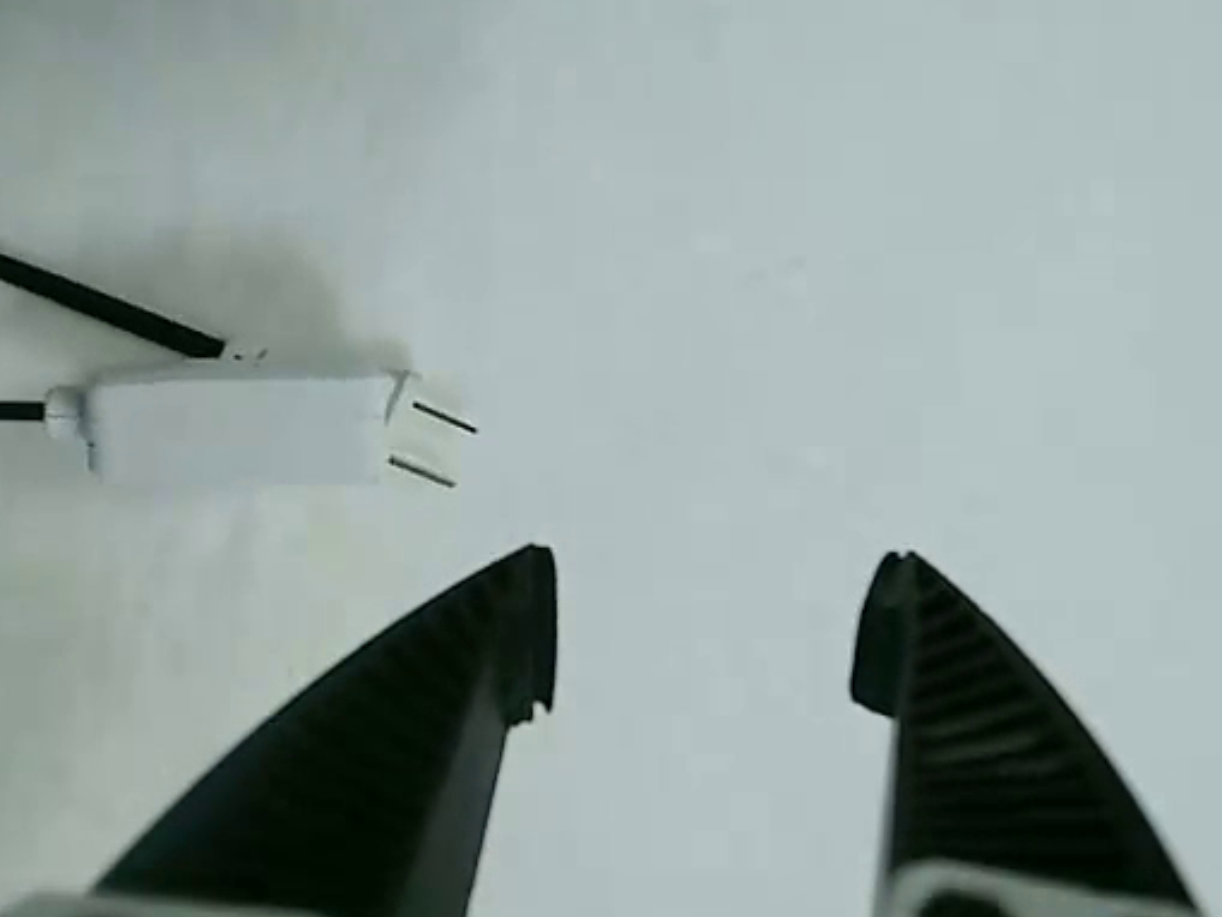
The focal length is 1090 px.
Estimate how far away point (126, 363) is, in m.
0.218
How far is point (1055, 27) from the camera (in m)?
0.271
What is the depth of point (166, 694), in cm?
23.2
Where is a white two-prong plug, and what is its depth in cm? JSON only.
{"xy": [195, 423], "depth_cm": 22.1}
